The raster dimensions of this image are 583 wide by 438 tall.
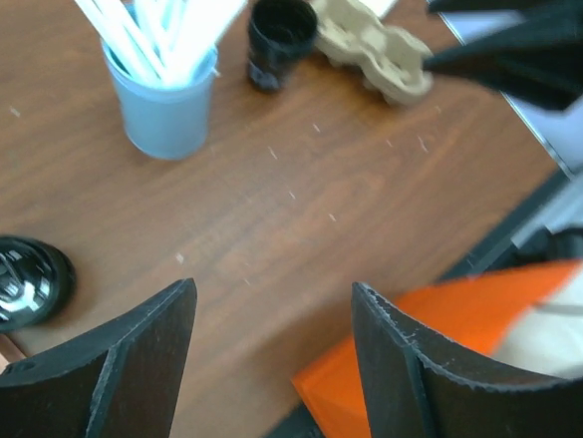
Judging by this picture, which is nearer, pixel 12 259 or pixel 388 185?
pixel 12 259

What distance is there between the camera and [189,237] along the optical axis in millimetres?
493

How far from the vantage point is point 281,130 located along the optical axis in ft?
1.877

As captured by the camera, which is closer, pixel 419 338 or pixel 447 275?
pixel 419 338

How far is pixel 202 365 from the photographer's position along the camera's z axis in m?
0.455

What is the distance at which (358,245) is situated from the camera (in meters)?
0.552

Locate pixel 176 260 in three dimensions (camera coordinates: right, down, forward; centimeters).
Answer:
(-14.2, 5.2, 48.1)

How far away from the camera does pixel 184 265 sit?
48.2cm

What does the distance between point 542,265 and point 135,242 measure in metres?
0.546

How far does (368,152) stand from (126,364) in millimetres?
558

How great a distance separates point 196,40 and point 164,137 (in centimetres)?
12.0

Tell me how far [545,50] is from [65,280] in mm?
432

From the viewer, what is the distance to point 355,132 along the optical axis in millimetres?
606

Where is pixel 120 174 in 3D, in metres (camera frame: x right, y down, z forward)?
(-0.218, -0.057, 0.493)

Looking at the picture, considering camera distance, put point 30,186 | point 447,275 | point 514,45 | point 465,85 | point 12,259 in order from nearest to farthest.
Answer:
1. point 514,45
2. point 12,259
3. point 30,186
4. point 447,275
5. point 465,85

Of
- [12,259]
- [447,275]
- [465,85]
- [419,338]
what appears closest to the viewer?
[419,338]

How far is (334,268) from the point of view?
0.533m

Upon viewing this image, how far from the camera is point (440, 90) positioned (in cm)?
68.1

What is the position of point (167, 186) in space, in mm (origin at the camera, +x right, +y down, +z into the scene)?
(-160, -43, 504)

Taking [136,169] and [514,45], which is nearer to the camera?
[514,45]

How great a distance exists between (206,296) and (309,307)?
0.436 feet

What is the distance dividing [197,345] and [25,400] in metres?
0.434

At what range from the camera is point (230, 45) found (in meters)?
0.592
